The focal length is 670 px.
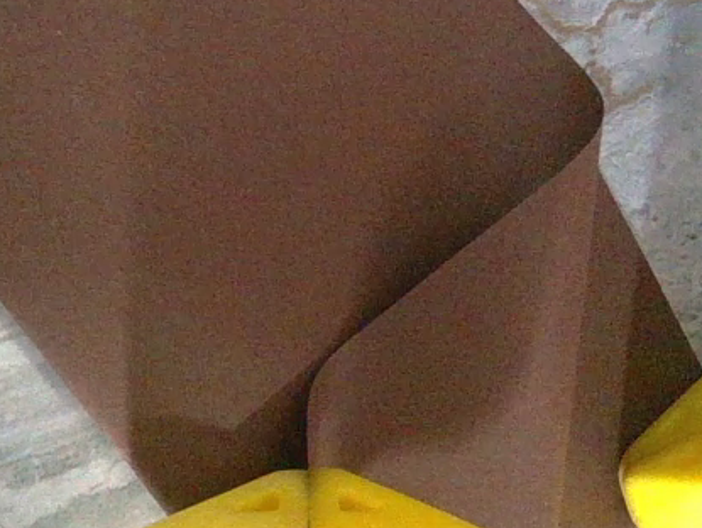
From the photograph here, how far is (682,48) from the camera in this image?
136 mm

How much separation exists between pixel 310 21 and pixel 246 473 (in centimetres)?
6.7

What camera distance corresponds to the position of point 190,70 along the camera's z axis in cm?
9.0

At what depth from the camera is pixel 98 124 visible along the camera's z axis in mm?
84

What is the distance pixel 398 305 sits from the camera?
104 millimetres

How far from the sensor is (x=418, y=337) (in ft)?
0.344

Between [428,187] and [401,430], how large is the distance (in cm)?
3.8

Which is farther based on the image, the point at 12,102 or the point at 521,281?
the point at 521,281

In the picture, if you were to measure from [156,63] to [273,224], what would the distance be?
0.089ft

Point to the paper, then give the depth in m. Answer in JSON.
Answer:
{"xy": [188, 141], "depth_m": 0.089}

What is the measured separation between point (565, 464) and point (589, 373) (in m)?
0.017

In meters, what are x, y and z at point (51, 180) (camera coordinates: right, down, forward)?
(-0.038, -0.011, 0.081)

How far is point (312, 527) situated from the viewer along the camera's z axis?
0.073m

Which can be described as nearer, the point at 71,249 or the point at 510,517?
the point at 71,249

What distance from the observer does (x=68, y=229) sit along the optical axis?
0.270ft

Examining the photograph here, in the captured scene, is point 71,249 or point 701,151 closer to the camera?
point 71,249

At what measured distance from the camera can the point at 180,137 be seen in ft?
0.292

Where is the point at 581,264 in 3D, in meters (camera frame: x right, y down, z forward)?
(0.041, 0.000, 0.122)
